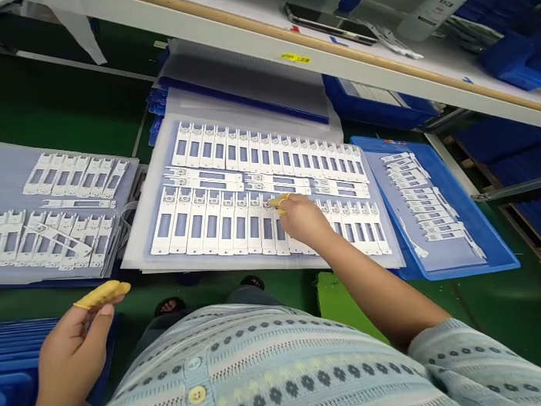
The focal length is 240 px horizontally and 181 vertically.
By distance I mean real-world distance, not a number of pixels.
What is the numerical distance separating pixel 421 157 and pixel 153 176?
3.188 ft

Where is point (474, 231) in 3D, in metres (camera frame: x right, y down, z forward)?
(0.671, 0.119, 0.883)

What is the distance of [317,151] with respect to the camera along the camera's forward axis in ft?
1.92

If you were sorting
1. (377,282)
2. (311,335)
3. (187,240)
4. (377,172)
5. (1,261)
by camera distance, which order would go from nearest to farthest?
(311,335) < (377,282) < (187,240) < (1,261) < (377,172)

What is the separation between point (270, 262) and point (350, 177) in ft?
1.07

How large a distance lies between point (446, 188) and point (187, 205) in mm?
931

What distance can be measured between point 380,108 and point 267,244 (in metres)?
1.16

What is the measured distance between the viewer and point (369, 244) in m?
0.52

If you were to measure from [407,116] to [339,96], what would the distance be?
45.5 cm

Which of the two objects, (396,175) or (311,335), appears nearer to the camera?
(311,335)

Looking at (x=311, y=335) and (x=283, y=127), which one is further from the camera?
(x=283, y=127)

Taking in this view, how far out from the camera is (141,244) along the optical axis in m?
0.36

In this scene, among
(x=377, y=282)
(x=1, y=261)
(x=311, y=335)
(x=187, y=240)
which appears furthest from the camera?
(x=1, y=261)

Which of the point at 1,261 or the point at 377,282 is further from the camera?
the point at 1,261

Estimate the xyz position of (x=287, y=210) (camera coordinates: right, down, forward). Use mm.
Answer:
(26, 15, 392)

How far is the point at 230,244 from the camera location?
40.9 cm

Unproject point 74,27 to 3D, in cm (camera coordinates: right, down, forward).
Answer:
(-26.3, -31.1, 26.5)

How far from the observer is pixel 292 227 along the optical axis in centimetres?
38.7

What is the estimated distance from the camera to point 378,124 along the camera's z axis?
1.22 m

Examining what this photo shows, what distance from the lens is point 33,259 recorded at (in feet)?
1.50

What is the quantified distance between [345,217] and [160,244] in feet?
1.20

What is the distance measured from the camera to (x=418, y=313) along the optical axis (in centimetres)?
33.6

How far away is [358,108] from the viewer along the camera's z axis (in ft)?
3.66
